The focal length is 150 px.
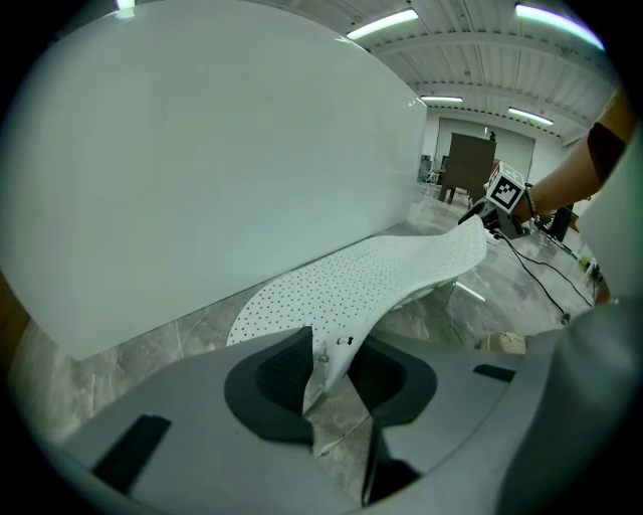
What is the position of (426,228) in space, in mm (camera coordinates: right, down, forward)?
(511, -128, 668)

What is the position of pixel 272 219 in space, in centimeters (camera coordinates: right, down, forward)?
(-10.3, -7.0, 29.2)

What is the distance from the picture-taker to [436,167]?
461.5 centimetres

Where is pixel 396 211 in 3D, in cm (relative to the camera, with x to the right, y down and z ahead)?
(32.3, -19.1, 62.7)

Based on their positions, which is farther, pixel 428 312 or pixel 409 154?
pixel 409 154

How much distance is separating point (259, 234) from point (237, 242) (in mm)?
46

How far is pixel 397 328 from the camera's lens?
0.807 ft

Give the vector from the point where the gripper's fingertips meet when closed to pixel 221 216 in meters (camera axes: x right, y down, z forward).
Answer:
(-0.182, -0.118, 0.116)

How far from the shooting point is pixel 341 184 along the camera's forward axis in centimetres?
36.0

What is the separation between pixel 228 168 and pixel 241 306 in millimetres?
254

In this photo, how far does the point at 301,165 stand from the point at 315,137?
6.6cm

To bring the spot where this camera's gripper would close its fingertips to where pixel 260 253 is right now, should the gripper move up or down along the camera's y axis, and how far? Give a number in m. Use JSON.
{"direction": "up", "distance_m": 0.055}

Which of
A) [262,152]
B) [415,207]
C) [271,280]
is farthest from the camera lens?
[415,207]

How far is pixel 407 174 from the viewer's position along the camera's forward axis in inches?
21.75

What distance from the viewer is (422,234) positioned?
23.75 inches

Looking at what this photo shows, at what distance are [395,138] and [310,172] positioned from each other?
355 mm

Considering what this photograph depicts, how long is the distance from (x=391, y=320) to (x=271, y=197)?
1.064 ft

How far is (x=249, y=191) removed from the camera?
0.238 meters

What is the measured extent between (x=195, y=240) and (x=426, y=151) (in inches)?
286.37

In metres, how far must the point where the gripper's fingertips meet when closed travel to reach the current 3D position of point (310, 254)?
0.302

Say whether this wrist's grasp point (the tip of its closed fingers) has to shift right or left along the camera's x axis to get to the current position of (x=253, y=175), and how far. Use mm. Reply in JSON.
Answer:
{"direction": "left", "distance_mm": 128}

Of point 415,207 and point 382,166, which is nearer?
point 382,166

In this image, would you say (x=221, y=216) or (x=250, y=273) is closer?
(x=221, y=216)

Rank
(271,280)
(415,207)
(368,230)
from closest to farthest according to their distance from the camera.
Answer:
1. (271,280)
2. (368,230)
3. (415,207)

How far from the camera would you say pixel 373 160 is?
1.276 ft

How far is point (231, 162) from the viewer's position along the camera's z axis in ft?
0.641

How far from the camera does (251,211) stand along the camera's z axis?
257mm
